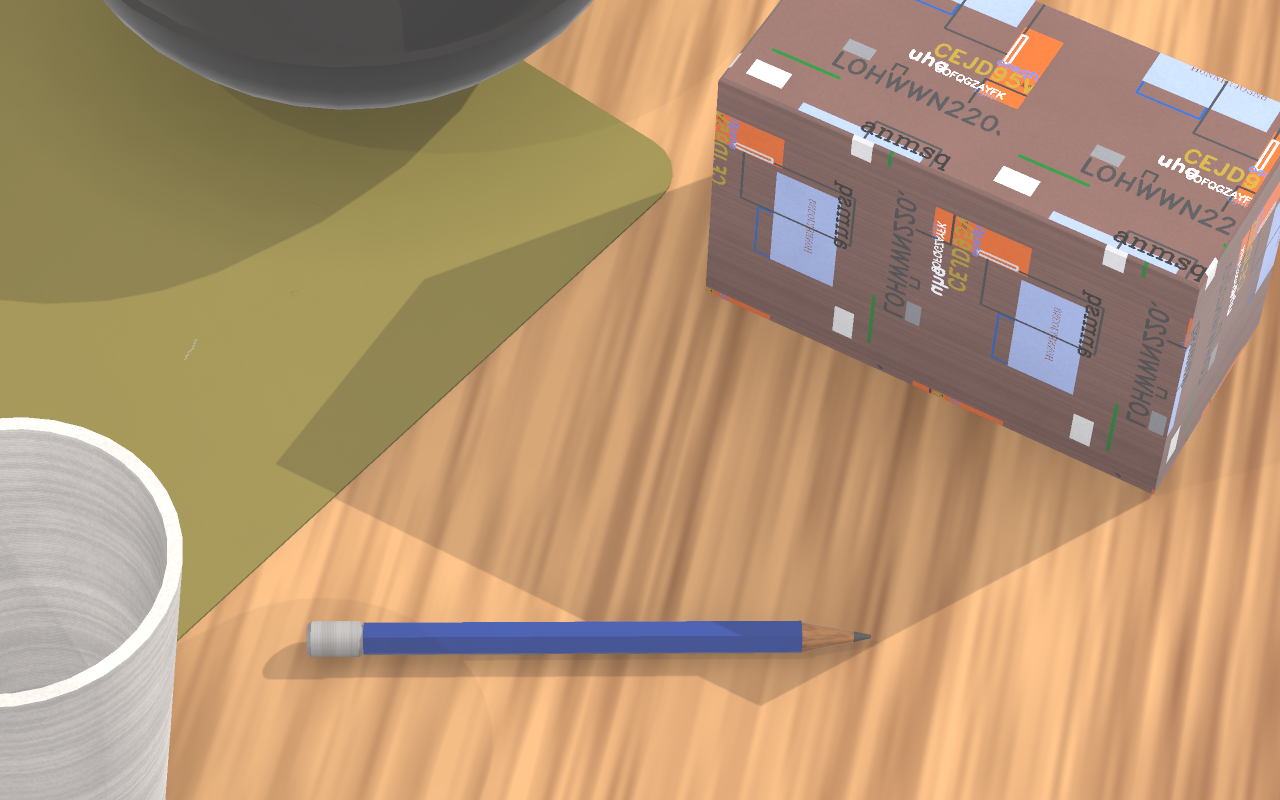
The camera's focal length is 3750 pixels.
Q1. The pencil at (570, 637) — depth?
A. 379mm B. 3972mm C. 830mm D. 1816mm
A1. C.

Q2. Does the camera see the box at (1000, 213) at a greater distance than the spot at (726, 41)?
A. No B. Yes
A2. A.

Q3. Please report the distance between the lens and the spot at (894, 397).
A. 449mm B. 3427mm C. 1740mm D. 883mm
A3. D.

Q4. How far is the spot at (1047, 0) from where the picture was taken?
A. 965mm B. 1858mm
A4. A.

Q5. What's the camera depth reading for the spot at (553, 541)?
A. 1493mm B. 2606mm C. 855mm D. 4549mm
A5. C.

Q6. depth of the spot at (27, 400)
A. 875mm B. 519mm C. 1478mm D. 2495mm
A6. A.

